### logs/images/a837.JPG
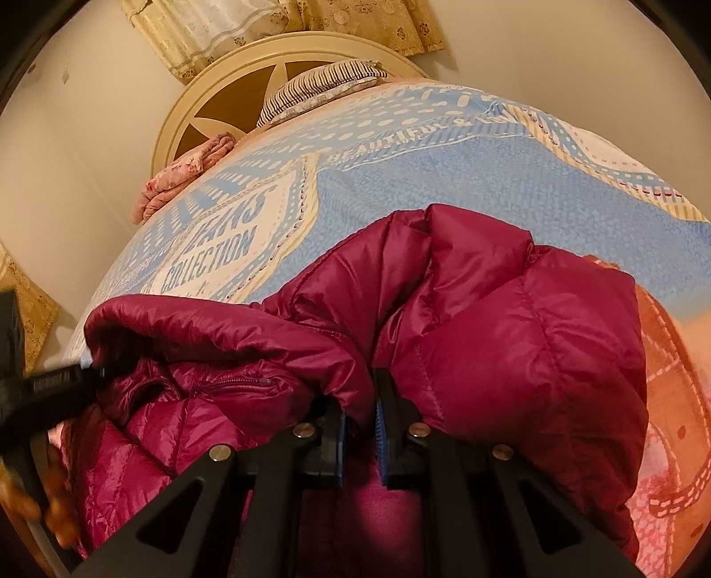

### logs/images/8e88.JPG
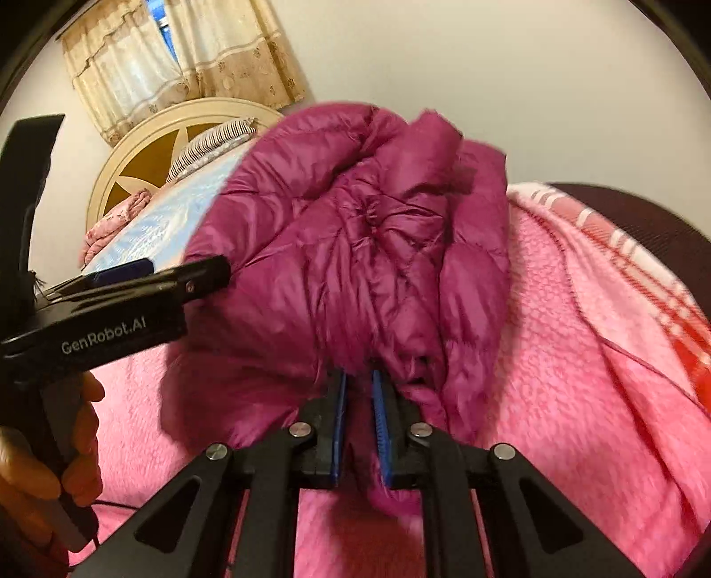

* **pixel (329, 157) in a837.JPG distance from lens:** 322 mm
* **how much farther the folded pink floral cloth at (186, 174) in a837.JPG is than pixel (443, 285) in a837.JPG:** 771 mm
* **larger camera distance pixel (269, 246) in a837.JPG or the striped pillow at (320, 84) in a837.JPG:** the striped pillow at (320, 84) in a837.JPG
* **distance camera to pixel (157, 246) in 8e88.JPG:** 456 mm
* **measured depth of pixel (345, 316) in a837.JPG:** 112 mm
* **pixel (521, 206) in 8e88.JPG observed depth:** 205 mm
